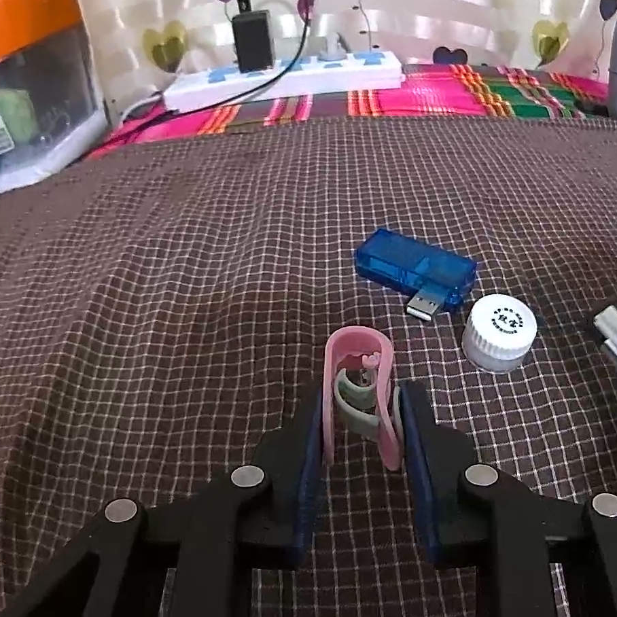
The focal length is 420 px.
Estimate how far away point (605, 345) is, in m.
0.125
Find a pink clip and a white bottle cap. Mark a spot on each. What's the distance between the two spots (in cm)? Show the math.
Pink clip: pixel (360, 369), depth ≈ 12.9 cm
White bottle cap: pixel (497, 332), depth ≈ 14.5 cm
Gap in the image plane ≈ 5.1 cm
Depth gap = 14.5 − 12.9 = 1.6 cm
Straight-line distance = √(gap in the image plane² + depth gap²) = √(5.1² + 1.6²) = 5.3 cm
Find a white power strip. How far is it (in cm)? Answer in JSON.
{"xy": [285, 77], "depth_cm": 38.2}
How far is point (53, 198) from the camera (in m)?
0.274
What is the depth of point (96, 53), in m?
0.353
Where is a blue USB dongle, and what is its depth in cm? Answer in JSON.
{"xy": [414, 271], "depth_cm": 17.8}
